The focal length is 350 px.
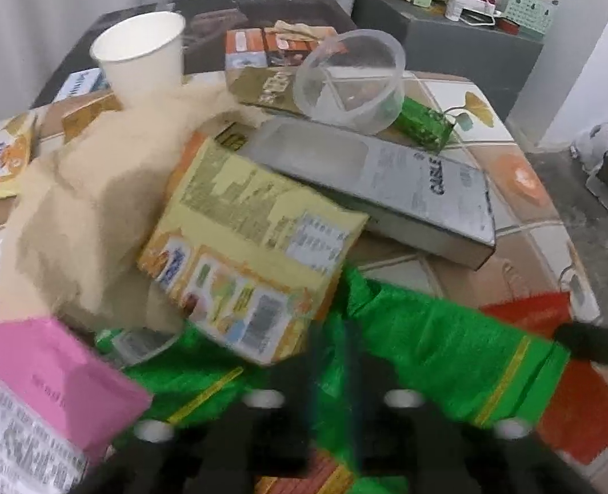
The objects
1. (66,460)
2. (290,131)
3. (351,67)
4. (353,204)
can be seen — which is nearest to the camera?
(66,460)

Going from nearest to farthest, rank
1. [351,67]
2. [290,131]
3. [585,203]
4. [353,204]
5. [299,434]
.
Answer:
1. [299,434]
2. [353,204]
3. [290,131]
4. [351,67]
5. [585,203]

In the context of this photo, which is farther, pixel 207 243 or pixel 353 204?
pixel 353 204

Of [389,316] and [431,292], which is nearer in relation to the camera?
[389,316]

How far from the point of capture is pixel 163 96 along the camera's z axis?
16.1 centimetres

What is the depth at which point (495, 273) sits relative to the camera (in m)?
0.212

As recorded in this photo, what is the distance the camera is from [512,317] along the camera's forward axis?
16.0 centimetres

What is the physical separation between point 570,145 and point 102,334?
1598mm

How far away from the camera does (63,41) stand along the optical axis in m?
0.634

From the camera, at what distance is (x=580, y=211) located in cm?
92.4

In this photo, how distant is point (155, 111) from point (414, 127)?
0.200 m

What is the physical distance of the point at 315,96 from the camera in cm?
24.5

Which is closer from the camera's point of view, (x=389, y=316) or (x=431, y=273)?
(x=389, y=316)

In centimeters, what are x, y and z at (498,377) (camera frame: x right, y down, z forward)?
(7.8, 5.3, 11.9)

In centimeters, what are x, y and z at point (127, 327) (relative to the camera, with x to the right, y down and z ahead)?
(-8.6, 3.8, 15.2)

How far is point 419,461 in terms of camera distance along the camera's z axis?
56 millimetres

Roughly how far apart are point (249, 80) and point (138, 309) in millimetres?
204

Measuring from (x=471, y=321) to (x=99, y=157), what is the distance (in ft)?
0.618

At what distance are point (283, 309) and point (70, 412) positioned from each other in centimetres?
10.4

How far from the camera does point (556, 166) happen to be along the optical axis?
1.040 metres

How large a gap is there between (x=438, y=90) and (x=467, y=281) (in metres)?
0.225

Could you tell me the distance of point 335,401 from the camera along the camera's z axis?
0.484 feet

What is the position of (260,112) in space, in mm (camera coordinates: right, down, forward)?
(-31, -95, 236)
